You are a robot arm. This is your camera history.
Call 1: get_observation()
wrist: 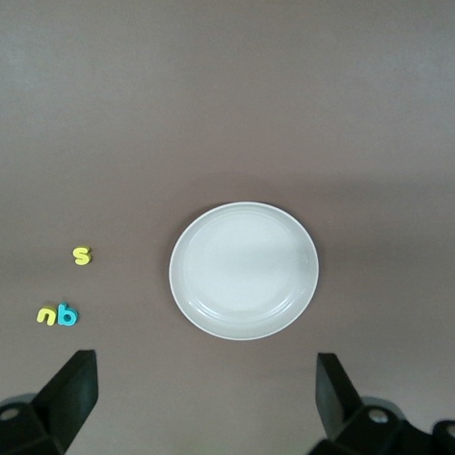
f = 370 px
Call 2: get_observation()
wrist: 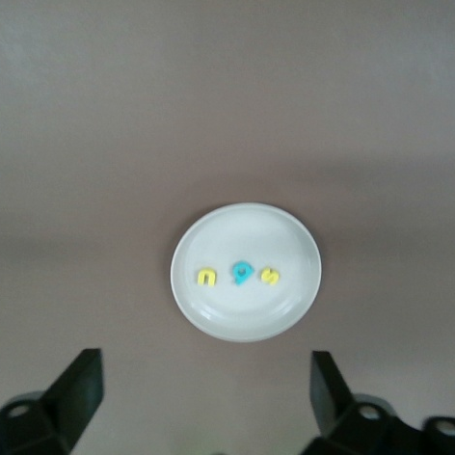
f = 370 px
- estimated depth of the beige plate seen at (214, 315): 20.5 inches.
